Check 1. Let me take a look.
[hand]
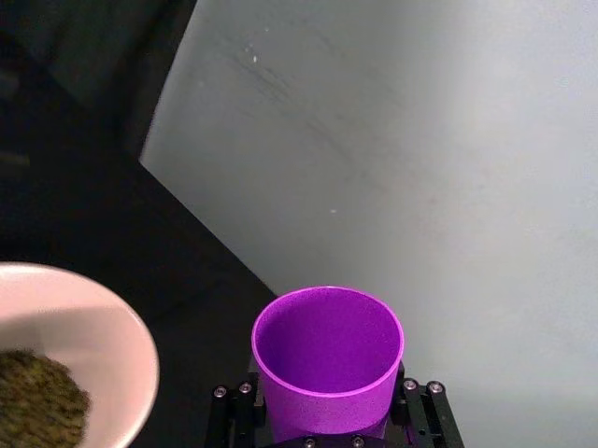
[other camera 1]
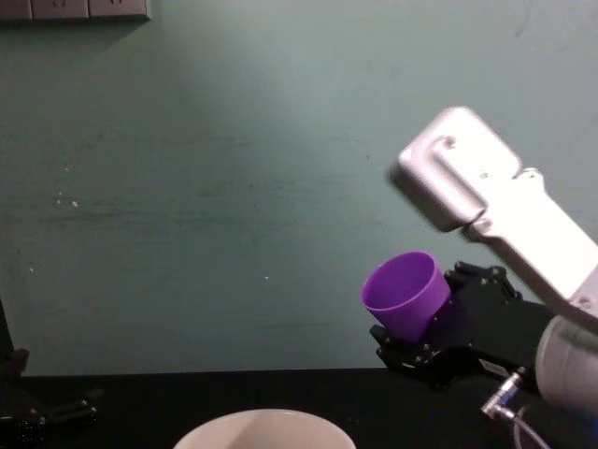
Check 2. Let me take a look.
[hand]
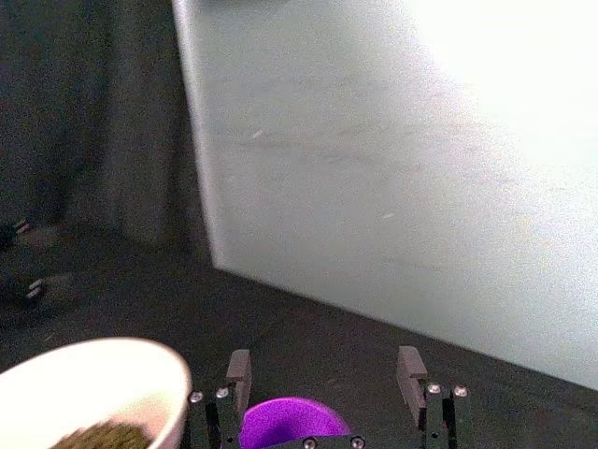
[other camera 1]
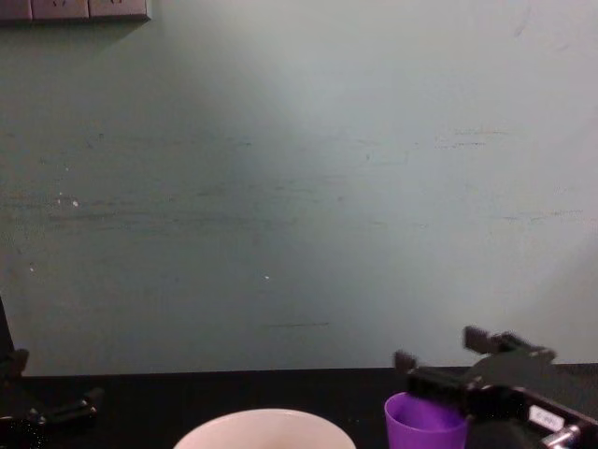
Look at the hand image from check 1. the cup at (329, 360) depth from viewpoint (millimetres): 162
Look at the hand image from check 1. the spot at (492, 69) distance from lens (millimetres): 591
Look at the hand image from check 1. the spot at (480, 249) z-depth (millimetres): 648
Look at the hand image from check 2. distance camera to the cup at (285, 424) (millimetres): 211
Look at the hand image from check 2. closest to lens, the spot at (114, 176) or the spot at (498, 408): spot at (498, 408)
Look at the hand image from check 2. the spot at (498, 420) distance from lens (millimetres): 302
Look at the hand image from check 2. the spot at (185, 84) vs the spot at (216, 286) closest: spot at (216, 286)
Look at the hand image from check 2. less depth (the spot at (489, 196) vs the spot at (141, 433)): spot at (141, 433)
